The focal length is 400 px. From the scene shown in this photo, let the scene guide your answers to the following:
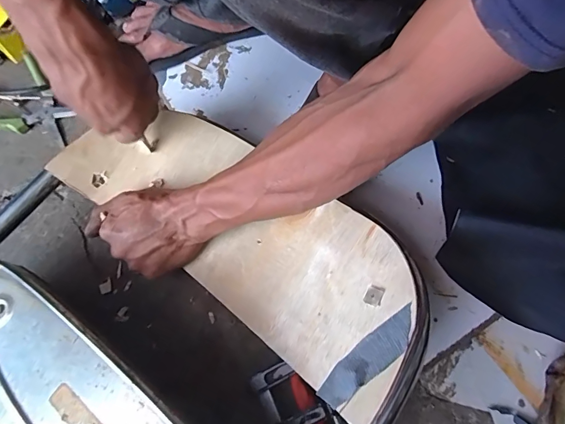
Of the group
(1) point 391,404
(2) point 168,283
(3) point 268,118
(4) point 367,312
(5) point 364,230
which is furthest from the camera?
(3) point 268,118

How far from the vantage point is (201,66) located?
561mm

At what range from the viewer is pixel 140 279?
0.460 meters

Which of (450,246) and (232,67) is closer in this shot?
(450,246)

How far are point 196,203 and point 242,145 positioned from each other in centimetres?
10.8

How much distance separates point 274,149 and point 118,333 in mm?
274

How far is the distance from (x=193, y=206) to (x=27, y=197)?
18.4cm

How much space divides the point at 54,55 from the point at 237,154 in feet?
0.647

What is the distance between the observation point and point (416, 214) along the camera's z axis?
0.446 metres

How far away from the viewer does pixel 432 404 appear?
0.371 m

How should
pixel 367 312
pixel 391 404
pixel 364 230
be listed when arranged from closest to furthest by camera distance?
pixel 391 404 → pixel 367 312 → pixel 364 230

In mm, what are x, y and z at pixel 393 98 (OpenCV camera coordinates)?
(70, -71, 249)

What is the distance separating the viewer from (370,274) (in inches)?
14.33

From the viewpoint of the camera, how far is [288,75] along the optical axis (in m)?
0.539

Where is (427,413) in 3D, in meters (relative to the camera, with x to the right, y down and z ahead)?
(0.139, 0.193, 0.369)

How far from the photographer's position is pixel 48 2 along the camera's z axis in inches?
10.81

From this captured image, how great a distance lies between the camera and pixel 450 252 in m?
0.414

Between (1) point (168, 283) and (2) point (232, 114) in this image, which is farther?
(2) point (232, 114)

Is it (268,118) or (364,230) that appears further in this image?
(268,118)

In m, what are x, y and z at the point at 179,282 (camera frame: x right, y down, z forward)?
(-0.117, 0.081, 0.456)

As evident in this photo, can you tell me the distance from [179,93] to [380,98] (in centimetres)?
36.6

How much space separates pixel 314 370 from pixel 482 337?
17.9cm

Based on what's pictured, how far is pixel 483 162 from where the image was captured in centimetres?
45.0
